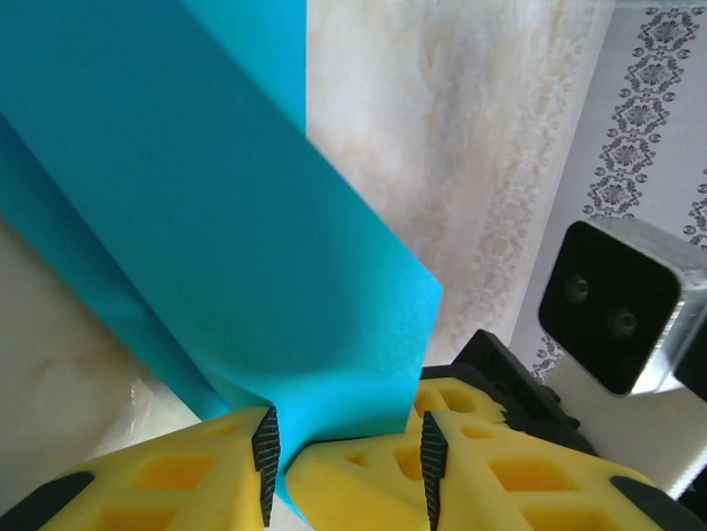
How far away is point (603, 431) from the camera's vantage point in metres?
0.147

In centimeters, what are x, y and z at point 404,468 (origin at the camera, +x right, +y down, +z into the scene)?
(1.3, 5.3, 11.4)

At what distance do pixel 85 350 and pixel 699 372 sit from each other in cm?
14.2

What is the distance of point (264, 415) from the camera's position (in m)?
0.085

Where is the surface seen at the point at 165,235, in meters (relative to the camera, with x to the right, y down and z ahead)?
(-0.032, -0.005, 0.074)

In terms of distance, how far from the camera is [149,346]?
8.4 centimetres

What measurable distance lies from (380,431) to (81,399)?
0.072 m

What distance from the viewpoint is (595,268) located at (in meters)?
0.130

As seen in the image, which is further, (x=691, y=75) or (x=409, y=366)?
(x=691, y=75)

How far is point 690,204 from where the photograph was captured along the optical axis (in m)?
0.619

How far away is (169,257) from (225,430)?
0.109 ft

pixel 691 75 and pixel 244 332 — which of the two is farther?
pixel 691 75

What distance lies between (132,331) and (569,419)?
0.139 meters

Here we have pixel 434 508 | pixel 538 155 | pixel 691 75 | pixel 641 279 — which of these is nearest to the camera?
pixel 434 508

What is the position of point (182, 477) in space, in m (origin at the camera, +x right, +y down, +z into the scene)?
(-0.029, 0.036, 0.073)

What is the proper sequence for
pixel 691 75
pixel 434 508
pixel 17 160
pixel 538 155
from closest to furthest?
pixel 17 160, pixel 434 508, pixel 538 155, pixel 691 75

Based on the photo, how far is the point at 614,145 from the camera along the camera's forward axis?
665 millimetres

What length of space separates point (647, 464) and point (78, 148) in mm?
170

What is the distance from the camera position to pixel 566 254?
0.139m

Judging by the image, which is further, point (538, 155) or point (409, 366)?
point (538, 155)

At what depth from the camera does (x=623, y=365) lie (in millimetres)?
124

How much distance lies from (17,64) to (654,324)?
0.142 metres

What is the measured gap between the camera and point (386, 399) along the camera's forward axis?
108mm
